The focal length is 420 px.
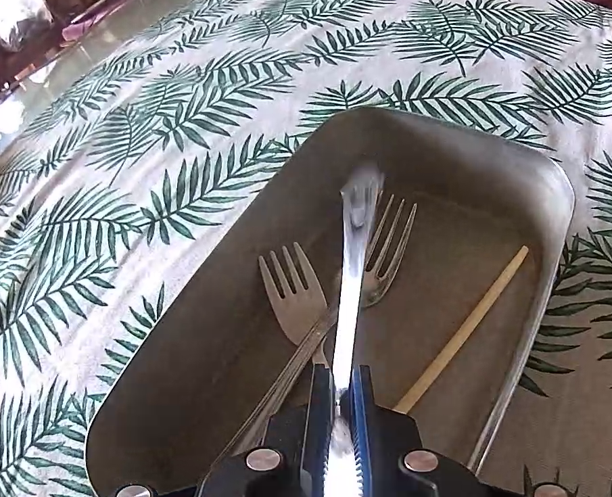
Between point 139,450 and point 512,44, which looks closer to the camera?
point 139,450

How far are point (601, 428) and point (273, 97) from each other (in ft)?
1.023

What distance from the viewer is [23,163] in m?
0.383

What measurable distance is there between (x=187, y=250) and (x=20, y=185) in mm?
262

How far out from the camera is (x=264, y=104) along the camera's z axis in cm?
31.8

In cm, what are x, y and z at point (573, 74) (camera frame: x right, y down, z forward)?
(22.1, -15.3, 27.8)

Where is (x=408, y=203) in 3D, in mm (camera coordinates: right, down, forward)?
(54, -24, 216)

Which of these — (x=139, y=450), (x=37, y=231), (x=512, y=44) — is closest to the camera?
(x=139, y=450)

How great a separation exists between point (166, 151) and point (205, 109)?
5.4 centimetres

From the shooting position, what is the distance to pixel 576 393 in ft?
0.476

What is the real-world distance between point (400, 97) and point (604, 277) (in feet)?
0.624

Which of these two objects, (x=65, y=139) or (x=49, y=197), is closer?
(x=49, y=197)

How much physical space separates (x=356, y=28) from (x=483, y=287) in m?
0.311

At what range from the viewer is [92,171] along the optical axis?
0.325 metres

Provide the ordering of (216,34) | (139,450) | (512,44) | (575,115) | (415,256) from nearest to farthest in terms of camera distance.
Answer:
1. (139,450)
2. (415,256)
3. (575,115)
4. (512,44)
5. (216,34)

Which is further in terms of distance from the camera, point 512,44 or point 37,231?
point 512,44

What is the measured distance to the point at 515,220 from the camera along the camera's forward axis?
187mm

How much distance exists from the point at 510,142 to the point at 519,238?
5.1cm

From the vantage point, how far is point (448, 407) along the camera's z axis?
6.11 inches

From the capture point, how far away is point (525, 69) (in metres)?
0.287

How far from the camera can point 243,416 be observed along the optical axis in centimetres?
17.3

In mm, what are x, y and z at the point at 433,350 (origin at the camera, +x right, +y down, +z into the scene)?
(55, 44, 171)

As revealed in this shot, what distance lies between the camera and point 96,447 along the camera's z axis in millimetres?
125
